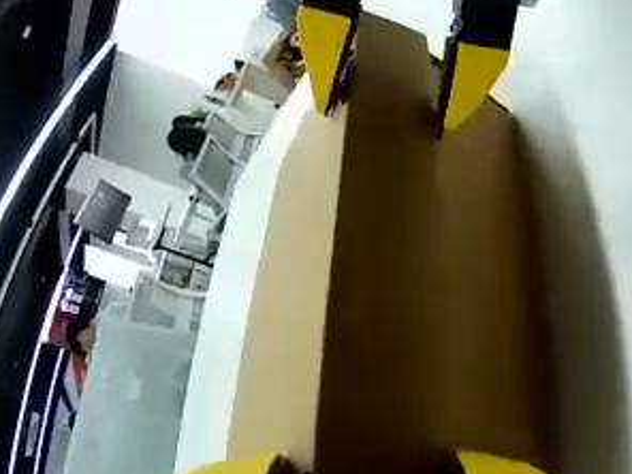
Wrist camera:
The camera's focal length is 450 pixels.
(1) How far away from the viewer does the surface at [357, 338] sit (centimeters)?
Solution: Approximately 12.7 cm
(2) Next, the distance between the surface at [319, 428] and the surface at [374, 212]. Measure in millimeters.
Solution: Approximately 74 mm
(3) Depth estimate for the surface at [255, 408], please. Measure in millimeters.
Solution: Approximately 154 mm
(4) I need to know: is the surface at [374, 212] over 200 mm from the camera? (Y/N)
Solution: N
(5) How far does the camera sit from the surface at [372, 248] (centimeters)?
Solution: Approximately 14.4 cm
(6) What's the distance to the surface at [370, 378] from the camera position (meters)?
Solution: Approximately 0.122 m
